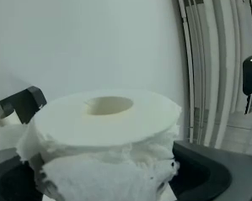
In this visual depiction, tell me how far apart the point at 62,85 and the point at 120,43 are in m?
0.328

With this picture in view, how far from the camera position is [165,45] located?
95.4 cm

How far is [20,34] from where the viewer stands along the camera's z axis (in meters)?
0.243

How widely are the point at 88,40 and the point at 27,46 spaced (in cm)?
21.6

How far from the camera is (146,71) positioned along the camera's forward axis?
754 millimetres

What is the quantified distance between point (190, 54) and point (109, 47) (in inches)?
45.67

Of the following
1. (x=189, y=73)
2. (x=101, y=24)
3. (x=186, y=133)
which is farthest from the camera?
(x=186, y=133)

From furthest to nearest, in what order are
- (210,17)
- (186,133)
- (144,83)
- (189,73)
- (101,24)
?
(186,133)
(189,73)
(210,17)
(144,83)
(101,24)

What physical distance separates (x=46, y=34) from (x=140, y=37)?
20.17 inches

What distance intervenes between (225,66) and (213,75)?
16.5 cm

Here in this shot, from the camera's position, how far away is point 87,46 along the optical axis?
41.4cm

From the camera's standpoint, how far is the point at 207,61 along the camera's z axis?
1330 millimetres

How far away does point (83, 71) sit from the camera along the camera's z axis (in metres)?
0.420

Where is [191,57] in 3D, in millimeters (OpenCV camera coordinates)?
(753, -465, 1328)

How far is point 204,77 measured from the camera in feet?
4.718

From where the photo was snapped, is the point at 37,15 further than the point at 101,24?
No

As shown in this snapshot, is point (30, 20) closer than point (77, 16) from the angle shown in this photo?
Yes

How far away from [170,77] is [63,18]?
97.4 cm

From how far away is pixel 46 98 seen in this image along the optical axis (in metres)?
0.335

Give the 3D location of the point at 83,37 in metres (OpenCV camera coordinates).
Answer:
(-0.146, -0.222, 0.397)

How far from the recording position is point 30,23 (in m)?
0.253

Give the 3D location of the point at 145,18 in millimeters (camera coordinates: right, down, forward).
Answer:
(132, -504, 689)
